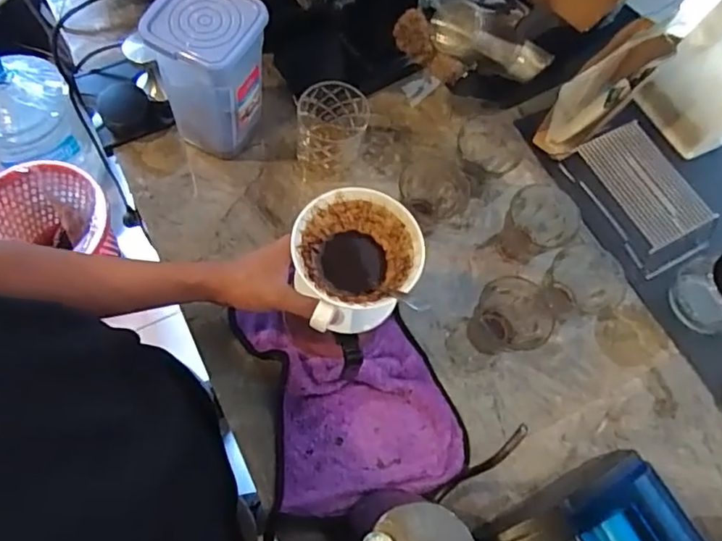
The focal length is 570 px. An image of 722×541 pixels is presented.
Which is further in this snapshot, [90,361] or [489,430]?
[489,430]

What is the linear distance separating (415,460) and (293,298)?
0.219 meters

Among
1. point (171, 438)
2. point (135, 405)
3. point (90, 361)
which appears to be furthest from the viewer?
point (171, 438)

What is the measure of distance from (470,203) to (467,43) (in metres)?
0.192

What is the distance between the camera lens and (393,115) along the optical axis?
76.6cm

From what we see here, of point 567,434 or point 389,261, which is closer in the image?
point 389,261

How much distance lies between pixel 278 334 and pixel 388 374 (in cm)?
12.7

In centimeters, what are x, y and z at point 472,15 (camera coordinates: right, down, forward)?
(12.2, -28.4, 64.1)

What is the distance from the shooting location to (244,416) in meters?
0.604

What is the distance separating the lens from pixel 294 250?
0.497 metres

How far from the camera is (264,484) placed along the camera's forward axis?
0.592 metres

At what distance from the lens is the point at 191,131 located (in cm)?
71.9

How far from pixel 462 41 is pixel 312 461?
0.494 meters

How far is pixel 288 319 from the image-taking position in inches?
25.43

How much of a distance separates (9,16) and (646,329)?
5.616 ft

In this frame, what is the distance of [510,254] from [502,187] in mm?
88

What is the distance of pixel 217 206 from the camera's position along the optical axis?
692 mm

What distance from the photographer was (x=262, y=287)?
1.773 feet

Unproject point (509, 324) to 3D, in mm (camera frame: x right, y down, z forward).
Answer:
(165, 60, 672)

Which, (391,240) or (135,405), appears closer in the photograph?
(135,405)

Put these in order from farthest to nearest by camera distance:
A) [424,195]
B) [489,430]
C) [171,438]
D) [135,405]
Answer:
[424,195]
[489,430]
[171,438]
[135,405]

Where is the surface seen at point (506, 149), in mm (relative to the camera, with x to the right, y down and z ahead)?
(183, -155, 747)

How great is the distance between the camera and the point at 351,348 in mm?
563
